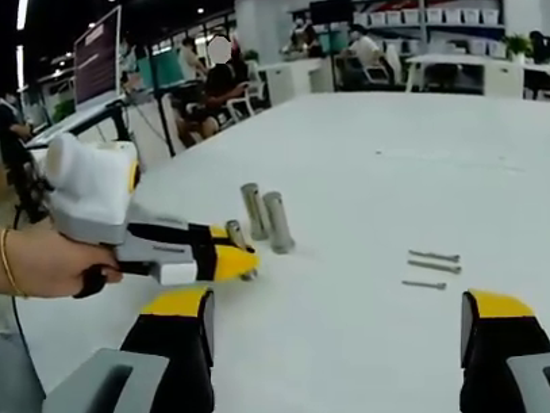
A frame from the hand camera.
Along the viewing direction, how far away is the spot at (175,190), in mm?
506mm.
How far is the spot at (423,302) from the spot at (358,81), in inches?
177.9in.
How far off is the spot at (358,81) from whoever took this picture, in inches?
160.3in.
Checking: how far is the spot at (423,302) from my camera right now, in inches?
8.2in.
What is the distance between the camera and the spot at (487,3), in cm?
285.7cm.
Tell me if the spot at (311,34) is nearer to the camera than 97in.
No.
